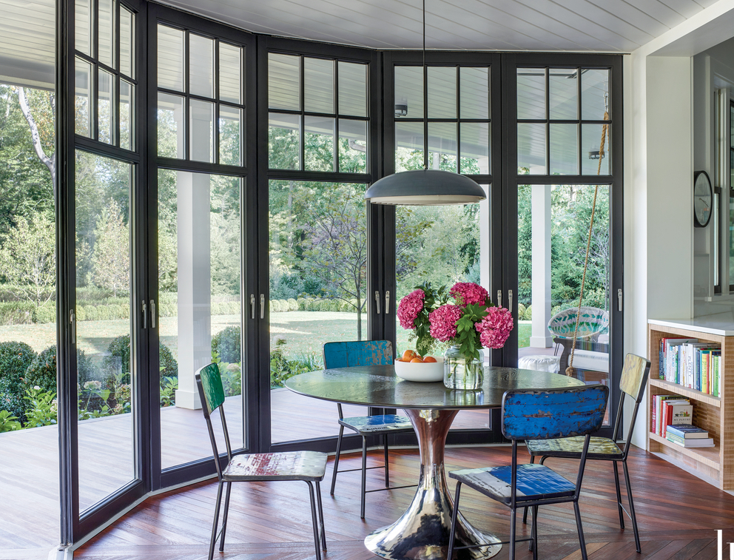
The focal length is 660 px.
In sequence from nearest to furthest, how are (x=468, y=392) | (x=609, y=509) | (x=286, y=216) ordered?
(x=468, y=392), (x=609, y=509), (x=286, y=216)

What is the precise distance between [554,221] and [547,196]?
192mm

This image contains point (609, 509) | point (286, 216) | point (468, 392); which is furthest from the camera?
point (286, 216)

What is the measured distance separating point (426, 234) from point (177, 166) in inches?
71.5

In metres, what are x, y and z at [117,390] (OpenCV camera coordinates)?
(-1.33, 0.59, 3.58)

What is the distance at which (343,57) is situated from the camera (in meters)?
4.61

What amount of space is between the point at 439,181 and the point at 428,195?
8 centimetres

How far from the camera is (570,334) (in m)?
4.92

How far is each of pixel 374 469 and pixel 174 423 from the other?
1.27m

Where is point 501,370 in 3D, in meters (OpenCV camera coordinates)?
(0.71, 0.48, 3.53)

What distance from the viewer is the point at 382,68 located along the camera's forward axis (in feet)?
15.4

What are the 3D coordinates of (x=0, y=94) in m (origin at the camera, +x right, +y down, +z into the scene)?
(-3.76, -1.91, 6.83)

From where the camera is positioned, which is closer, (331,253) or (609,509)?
(609,509)

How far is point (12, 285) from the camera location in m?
7.00

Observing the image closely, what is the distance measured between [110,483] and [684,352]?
11.6 feet

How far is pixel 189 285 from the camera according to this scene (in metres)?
4.07

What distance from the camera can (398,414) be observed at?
12.7ft

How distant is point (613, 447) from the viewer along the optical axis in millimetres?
3161

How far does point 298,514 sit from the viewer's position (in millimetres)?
3516

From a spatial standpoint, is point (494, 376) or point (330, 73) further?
point (330, 73)

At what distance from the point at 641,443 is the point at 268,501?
2715 millimetres

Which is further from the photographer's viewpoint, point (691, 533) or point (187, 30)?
point (187, 30)

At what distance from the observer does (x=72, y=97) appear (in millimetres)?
3082
